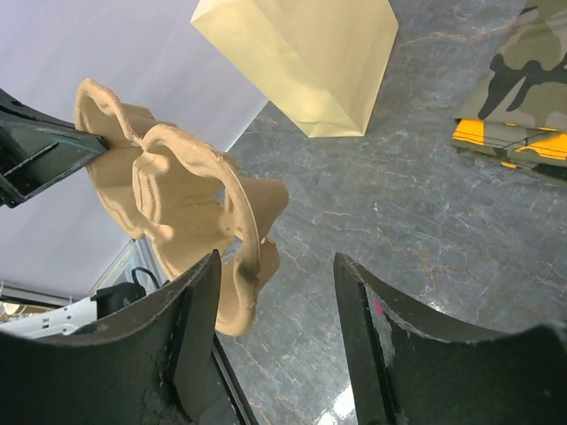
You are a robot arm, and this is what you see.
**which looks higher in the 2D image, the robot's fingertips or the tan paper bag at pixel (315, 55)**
The tan paper bag at pixel (315, 55)

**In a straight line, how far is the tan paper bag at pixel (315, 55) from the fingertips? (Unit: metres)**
Approximately 0.354 metres

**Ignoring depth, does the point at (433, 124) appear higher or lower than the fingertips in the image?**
Higher

